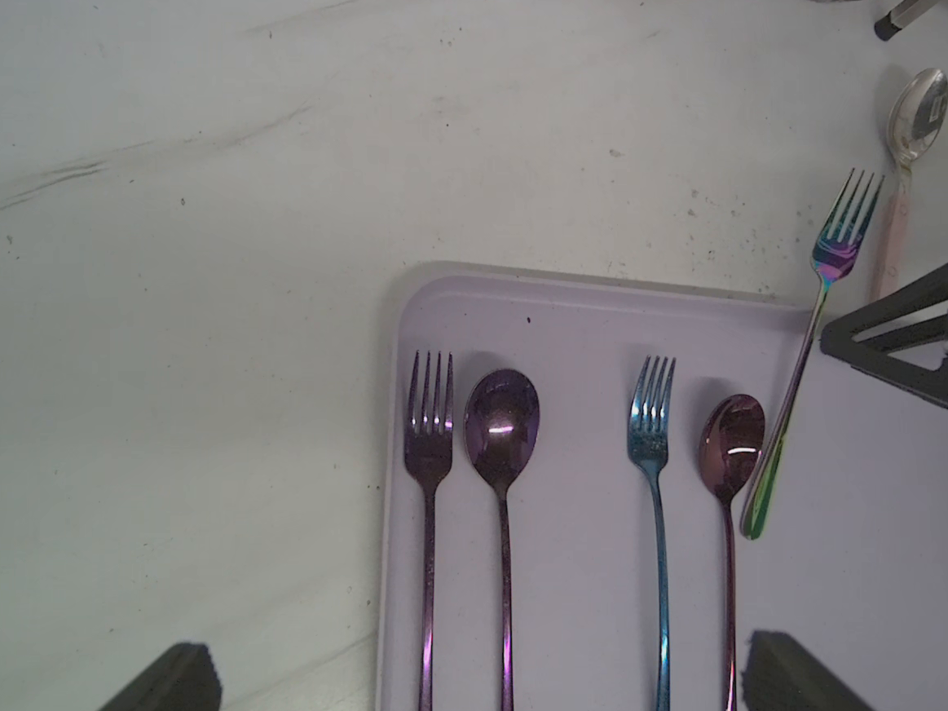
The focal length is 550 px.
Query: In a straight line, how far is the purple spoon @ (734, 443) from the fingertips?
A) 37.4 cm
B) 25.7 cm
Result: B)
